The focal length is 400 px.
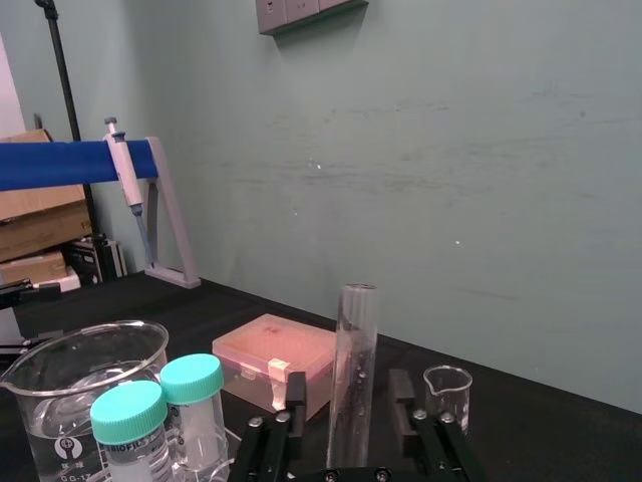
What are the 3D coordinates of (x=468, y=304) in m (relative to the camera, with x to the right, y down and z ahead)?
(0.266, 0.106, 0.728)

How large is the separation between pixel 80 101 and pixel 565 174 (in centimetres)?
180.6

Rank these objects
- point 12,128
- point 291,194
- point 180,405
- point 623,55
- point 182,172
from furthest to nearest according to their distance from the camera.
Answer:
point 12,128 > point 182,172 > point 291,194 > point 623,55 > point 180,405

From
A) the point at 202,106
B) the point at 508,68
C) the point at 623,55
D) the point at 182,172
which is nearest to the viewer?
the point at 623,55

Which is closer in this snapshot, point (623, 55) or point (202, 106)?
point (623, 55)

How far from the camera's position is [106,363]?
29.5 cm

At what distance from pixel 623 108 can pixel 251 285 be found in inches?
36.59

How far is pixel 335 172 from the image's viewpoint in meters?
0.857

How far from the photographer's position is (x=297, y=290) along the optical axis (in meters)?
1.029

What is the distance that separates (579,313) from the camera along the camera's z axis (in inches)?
24.07

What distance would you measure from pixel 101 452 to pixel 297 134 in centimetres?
77.5

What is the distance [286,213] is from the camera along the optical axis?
0.985 m

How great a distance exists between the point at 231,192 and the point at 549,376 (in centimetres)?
86.9

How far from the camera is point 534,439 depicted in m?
0.325

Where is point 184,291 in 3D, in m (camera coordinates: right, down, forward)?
(-0.253, 0.080, 0.709)

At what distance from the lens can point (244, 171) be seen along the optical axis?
105.4cm

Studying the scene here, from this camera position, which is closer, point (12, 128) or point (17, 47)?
point (17, 47)

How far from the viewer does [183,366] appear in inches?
9.04

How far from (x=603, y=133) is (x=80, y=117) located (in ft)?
6.112

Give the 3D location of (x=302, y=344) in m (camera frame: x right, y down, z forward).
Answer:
(-0.022, 0.096, 0.389)

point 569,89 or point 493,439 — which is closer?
point 493,439

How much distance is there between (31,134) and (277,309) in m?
1.531

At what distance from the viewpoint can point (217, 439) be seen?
9.09 inches
